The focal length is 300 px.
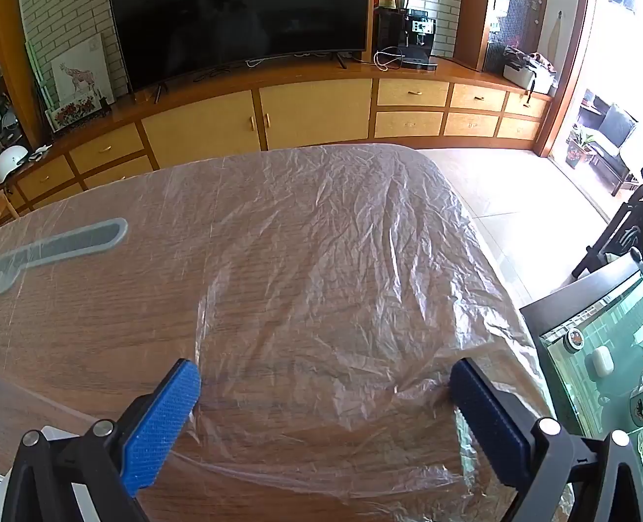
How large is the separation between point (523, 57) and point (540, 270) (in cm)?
137.5

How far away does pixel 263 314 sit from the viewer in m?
0.13

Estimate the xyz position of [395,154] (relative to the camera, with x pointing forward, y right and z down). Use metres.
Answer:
(0.209, 0.054, -0.079)

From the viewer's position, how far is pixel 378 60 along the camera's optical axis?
131.4 centimetres

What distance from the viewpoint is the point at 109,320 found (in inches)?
4.93

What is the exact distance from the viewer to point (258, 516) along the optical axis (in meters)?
0.07

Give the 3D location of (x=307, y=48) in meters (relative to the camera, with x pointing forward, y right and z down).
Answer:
(1.248, -0.074, -1.068)

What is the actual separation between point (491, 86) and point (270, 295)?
1.92 metres

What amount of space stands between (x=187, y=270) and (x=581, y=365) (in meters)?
0.56

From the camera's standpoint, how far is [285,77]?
3.908 ft

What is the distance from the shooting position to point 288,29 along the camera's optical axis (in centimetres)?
114.7

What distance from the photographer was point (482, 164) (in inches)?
62.74

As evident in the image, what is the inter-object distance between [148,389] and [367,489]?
96 mm

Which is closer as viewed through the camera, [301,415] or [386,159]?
[301,415]

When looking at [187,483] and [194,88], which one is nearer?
[187,483]

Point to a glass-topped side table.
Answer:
(628, 368)

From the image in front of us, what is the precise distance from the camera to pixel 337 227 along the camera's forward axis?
160 millimetres

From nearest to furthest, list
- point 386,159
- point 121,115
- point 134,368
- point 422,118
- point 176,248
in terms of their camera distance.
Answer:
point 134,368 < point 176,248 < point 386,159 < point 121,115 < point 422,118
